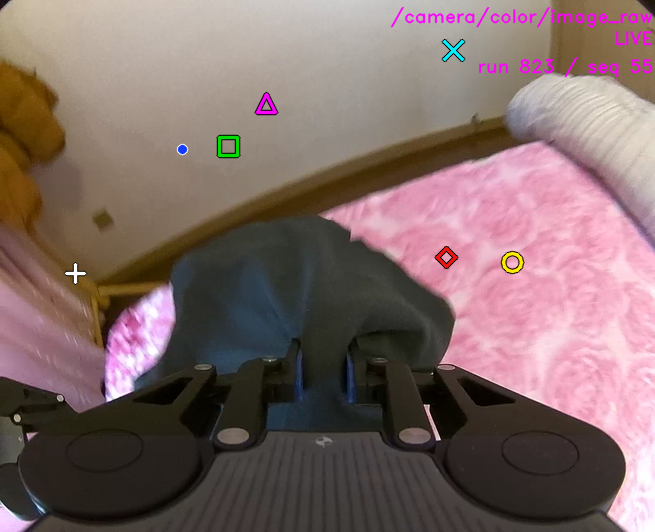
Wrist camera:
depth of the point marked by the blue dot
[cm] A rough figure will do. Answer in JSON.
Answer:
{"estimate_cm": 100}
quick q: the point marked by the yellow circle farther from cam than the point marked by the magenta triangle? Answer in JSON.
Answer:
{"estimate": false}
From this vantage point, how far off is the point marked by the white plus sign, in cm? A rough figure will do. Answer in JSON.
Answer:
{"estimate_cm": 90}
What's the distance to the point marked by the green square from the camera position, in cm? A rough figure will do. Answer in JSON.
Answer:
{"estimate_cm": 108}
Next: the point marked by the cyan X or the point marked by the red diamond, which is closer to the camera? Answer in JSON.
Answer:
{"estimate": "point marked by the red diamond"}
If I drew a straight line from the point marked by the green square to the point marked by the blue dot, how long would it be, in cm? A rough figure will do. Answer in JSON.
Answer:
{"estimate_cm": 18}
